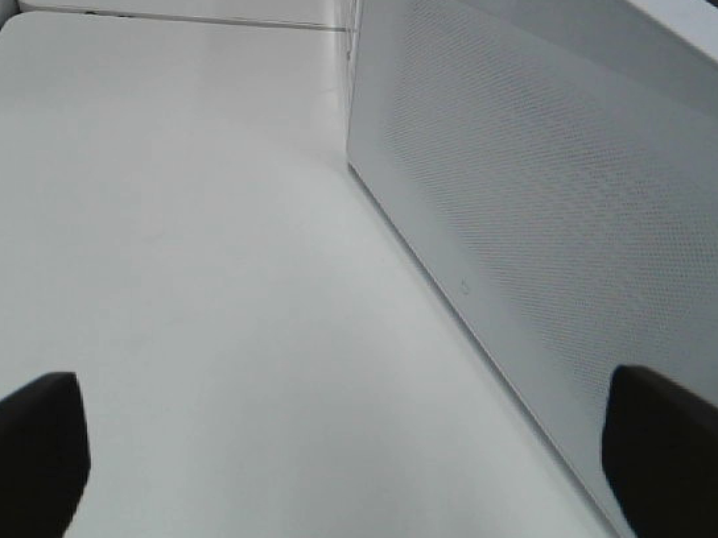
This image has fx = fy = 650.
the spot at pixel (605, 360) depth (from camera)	0.317 m
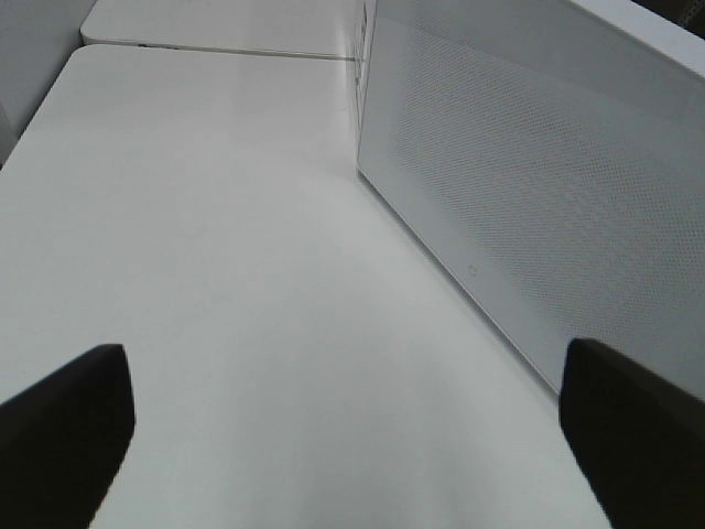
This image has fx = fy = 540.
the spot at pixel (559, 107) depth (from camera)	0.317 m
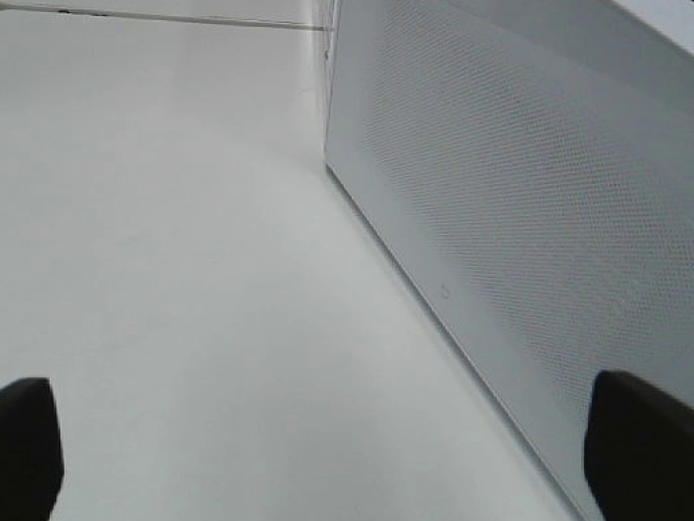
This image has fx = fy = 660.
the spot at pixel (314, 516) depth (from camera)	0.345 m
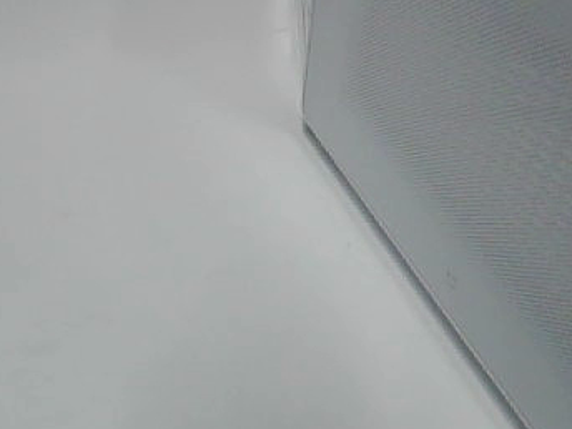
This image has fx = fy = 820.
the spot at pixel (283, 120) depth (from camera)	0.536 m
